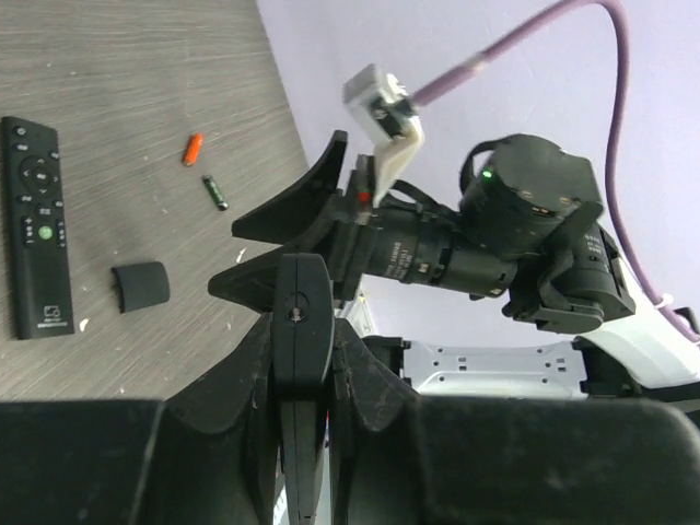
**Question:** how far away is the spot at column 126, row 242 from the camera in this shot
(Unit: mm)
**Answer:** It's roughly 391 millimetres from the lens.

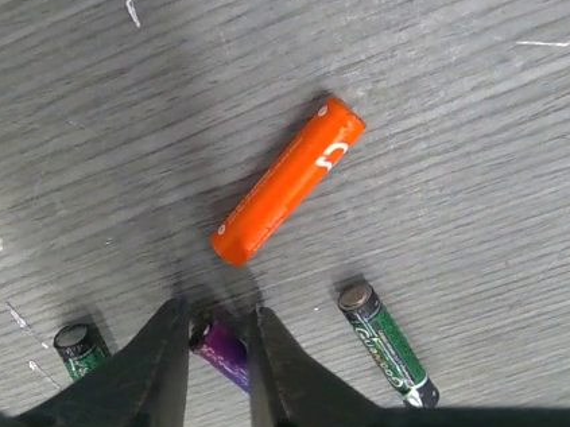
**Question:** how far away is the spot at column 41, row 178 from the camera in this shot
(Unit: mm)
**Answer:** It's roughly 129 millimetres from the lens.

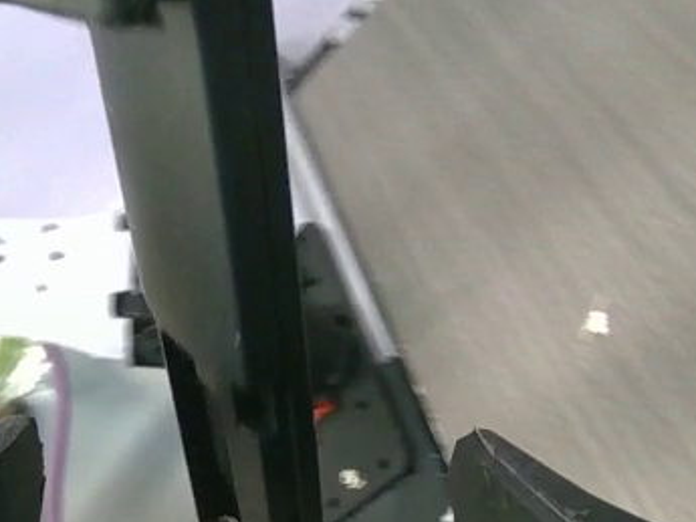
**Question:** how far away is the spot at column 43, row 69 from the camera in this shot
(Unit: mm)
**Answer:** It's roughly 686 millimetres from the lens.

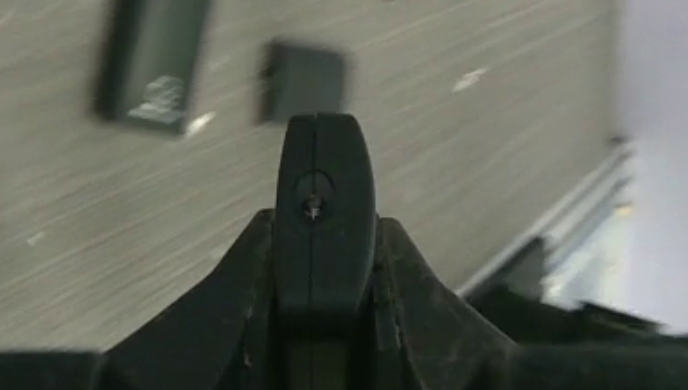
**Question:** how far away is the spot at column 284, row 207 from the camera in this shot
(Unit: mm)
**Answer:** It's roughly 106 millimetres from the lens.

